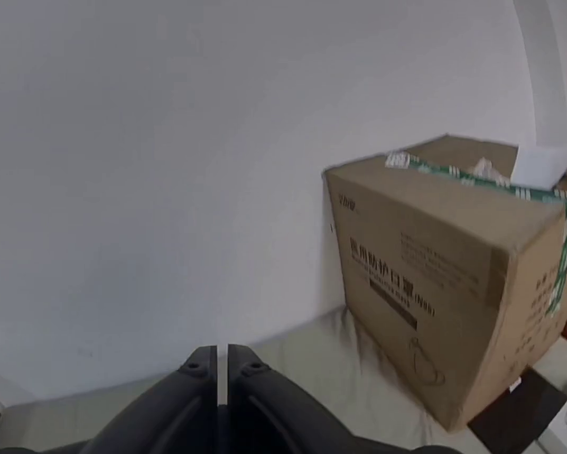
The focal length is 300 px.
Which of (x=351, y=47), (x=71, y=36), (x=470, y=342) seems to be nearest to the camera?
(x=470, y=342)

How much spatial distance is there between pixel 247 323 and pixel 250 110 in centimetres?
66.4

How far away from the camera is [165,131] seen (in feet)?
2.313

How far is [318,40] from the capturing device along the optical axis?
0.753 m

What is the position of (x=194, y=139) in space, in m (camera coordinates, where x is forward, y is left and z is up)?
(0.738, 0.227, 0.229)

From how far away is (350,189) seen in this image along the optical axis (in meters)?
0.784

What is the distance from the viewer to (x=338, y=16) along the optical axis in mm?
745

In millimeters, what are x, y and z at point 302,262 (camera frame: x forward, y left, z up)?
(965, -63, -114)

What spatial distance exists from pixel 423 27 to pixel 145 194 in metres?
1.056

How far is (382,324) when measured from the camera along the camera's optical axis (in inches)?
32.33

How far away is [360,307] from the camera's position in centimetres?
94.7

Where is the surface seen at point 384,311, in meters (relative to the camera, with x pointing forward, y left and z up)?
(0.790, -0.285, -0.229)

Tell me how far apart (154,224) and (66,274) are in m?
0.320

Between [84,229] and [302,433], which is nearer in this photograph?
[302,433]

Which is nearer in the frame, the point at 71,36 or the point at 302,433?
the point at 302,433

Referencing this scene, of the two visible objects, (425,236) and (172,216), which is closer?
(425,236)

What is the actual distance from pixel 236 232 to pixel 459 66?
1.007 m

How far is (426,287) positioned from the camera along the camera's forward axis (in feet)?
1.899

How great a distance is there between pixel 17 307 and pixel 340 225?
107.9 cm

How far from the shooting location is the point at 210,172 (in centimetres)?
77.9

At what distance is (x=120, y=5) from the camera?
21.88 inches

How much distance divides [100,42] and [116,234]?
0.530 meters

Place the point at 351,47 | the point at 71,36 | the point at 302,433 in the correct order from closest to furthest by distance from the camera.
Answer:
the point at 302,433 < the point at 71,36 < the point at 351,47
